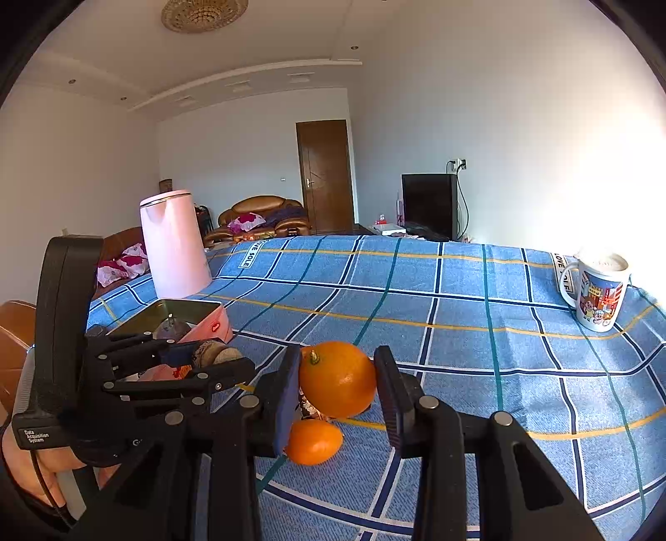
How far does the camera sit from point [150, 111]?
2606 mm
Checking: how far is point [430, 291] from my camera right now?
368 mm
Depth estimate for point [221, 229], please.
3396 mm
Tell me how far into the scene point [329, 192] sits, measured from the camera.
4323 mm
